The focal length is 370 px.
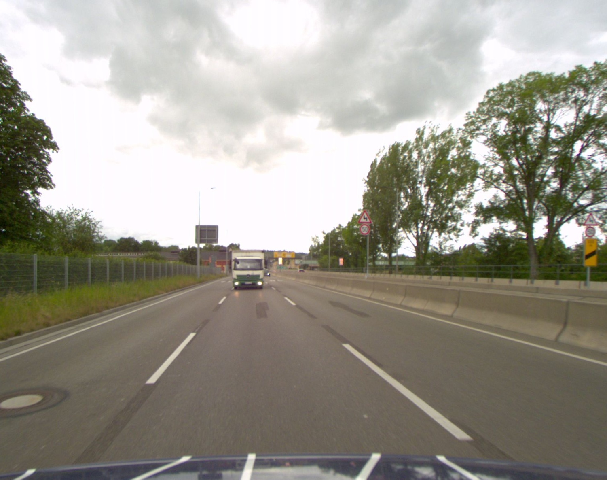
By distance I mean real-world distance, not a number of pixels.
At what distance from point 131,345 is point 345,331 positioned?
515cm

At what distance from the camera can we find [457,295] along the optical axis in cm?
1120

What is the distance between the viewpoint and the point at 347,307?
14.3 meters

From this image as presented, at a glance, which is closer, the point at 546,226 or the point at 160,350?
the point at 160,350

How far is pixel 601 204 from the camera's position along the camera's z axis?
1256 inches

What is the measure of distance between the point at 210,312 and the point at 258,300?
4.40 meters

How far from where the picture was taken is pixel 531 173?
33438 millimetres

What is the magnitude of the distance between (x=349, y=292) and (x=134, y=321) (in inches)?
511

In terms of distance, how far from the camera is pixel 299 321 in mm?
10926

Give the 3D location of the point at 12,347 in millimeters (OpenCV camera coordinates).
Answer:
(-6358, 2329, 7052)

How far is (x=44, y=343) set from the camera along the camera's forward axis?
793 cm

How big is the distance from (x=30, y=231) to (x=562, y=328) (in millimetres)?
23301

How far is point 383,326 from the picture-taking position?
1006 cm

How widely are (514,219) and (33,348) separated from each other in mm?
36586

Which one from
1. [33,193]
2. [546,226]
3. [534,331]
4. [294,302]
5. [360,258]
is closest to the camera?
[534,331]

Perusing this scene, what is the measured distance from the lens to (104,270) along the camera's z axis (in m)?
22.5

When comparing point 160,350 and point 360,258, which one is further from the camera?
point 360,258

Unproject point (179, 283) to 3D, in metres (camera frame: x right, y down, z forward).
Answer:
(-10.12, 3.51, 28.28)

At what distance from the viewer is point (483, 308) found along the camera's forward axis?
9972mm

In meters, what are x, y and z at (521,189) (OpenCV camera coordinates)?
(16.79, -3.81, 32.33)

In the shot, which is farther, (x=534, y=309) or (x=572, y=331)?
(x=534, y=309)

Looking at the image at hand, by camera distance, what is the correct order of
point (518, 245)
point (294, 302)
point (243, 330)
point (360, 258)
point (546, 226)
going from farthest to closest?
point (360, 258) → point (518, 245) → point (546, 226) → point (294, 302) → point (243, 330)

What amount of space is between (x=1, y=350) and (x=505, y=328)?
11.0 m
